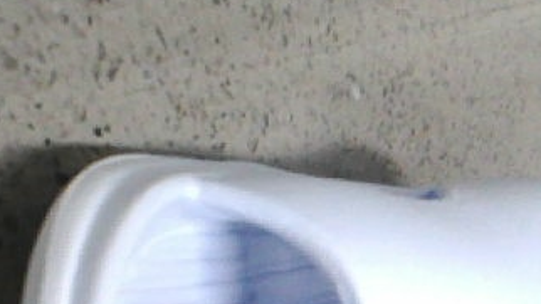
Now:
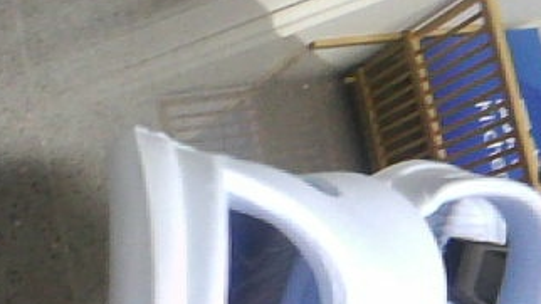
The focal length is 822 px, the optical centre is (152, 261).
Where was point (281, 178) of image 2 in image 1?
moved
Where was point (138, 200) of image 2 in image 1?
moved
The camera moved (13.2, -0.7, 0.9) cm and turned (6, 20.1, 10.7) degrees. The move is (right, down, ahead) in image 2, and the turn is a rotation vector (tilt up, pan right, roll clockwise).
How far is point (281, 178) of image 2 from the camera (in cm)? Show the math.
In image 1: it moved, so can't triangulate
Depth by eye ~ 14.8 cm
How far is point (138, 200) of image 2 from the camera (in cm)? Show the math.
In image 1: it moved, so can't triangulate
Depth by eye ~ 11.7 cm
